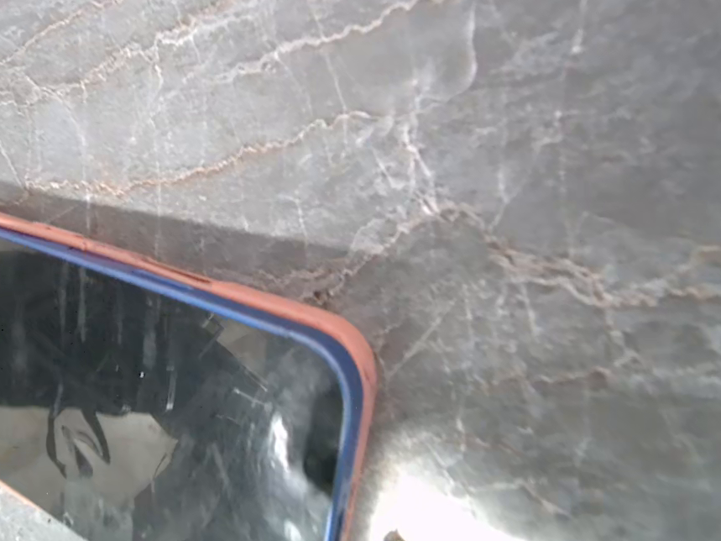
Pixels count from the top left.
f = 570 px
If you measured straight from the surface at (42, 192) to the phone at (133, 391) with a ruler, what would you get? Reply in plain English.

A string stretched from the surface at (42, 192) to the phone at (133, 391) would measure 6.8 centimeters.

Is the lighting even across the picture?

No, there is a bright patch of glare near the bottom and a shadow beside the upper edge of the phone.

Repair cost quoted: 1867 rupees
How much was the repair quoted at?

The repair was quoted at 1867 rupees.

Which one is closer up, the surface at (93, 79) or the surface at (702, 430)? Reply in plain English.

Depth-wise, of the surface at (93, 79) and the surface at (702, 430), the nearer is the surface at (702, 430).

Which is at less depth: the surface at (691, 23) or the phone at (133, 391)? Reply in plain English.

Between the surface at (691, 23) and the phone at (133, 391), the one that comes first in depth is the surface at (691, 23).

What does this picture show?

A phone with a dark, glossy screen in a pink and blue case lies on a grey marble-patterned surface with pale and brownish veins.

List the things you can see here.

A phone, its case, and a veined grey surface.

